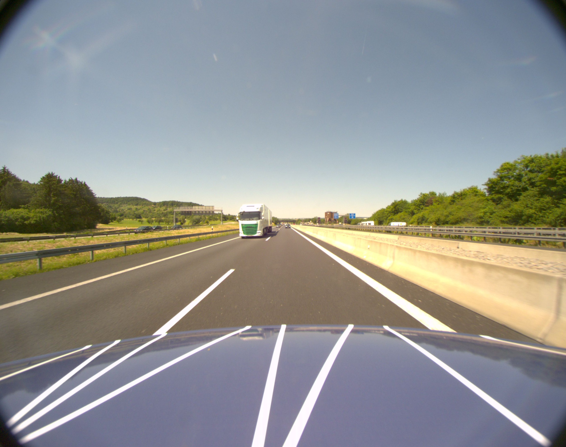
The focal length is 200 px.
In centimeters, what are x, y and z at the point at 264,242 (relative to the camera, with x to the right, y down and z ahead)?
(-180, 150, 1803)

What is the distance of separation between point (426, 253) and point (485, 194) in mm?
58755

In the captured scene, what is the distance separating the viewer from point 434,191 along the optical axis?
69.0 metres

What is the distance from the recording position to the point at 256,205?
2334 cm

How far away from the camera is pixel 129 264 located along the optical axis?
29.8 feet

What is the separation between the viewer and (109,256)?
1111 cm

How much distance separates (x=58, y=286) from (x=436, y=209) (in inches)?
3001

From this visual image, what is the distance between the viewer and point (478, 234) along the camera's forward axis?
1900 centimetres

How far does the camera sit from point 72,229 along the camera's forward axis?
6657cm

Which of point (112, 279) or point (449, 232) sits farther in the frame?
point (449, 232)

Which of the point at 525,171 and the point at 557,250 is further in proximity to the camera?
the point at 525,171

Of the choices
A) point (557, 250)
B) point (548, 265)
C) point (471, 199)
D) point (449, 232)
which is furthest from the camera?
point (471, 199)

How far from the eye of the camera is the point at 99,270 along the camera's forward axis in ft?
26.4

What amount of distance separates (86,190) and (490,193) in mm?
130803

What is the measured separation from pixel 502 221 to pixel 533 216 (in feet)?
16.6

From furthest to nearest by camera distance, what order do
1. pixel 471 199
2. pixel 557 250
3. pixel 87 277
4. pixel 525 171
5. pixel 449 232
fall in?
1. pixel 471 199
2. pixel 525 171
3. pixel 449 232
4. pixel 557 250
5. pixel 87 277

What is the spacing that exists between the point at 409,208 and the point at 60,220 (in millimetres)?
115318

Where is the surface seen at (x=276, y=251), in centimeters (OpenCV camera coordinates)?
(-44, 152, 1148)

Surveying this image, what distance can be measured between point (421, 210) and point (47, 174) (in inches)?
4575

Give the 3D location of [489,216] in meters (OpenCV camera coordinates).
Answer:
(40.96, -1.87, 39.54)

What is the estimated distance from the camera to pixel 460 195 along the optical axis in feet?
183

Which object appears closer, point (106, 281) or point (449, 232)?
point (106, 281)

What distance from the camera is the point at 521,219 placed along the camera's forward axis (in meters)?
34.4
